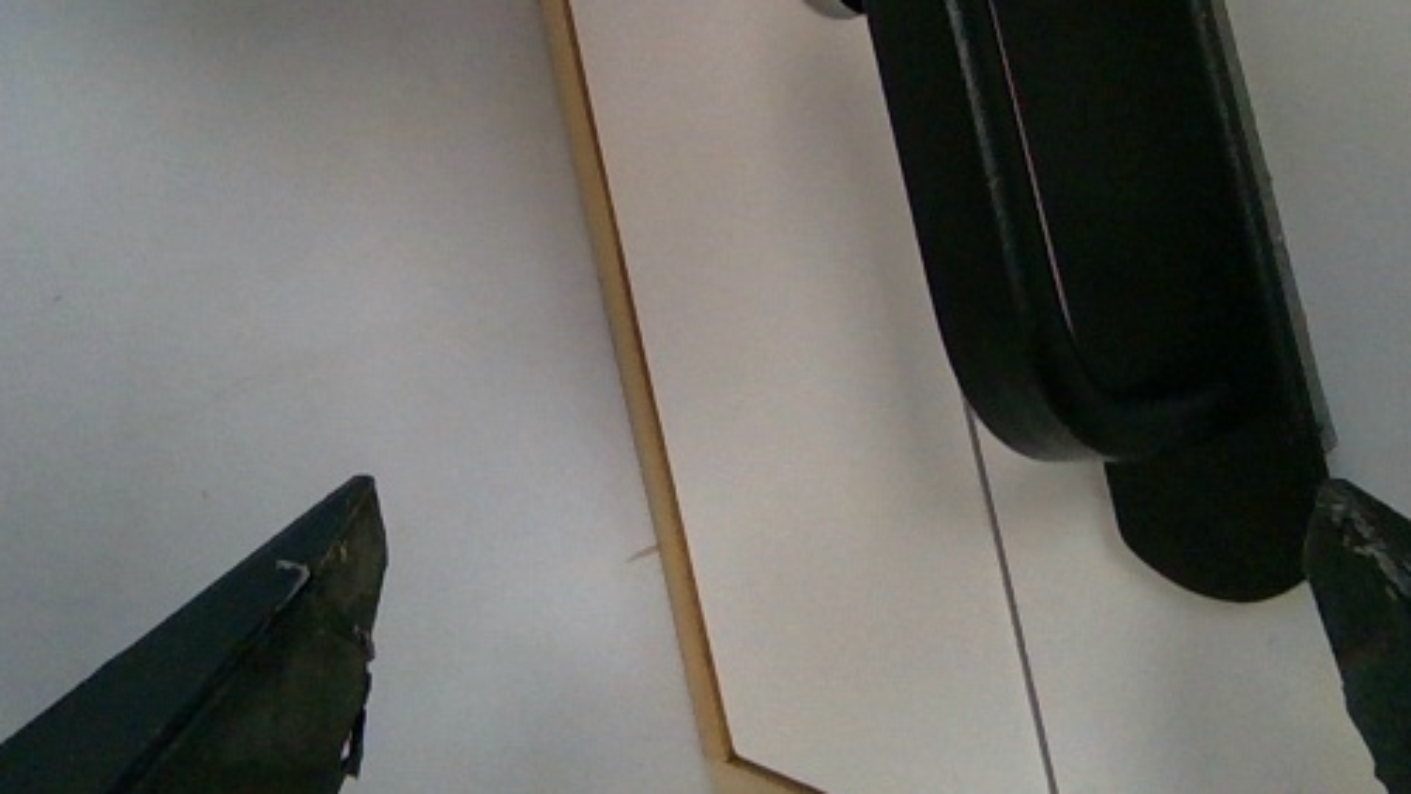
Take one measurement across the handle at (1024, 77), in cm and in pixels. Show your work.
Physical size ~ 4.0 cm
Edge pixels: (890, 109), (1217, 33)
Size in the image = sqrt((1217 - 890)**2 + (109 - 33)**2) = 336 px
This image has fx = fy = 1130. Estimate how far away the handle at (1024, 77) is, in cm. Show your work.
Depth = focal length * physical size / size in the image = 1130 * 4.0 / 336 = 13.5 cm
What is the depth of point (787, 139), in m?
0.20
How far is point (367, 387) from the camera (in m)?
0.24
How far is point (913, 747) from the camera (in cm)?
19.6
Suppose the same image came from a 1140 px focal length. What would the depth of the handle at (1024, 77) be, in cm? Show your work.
Depth = focal length * physical size / size in the image = 1140 * 4.0 / 336 = 13.6 cm
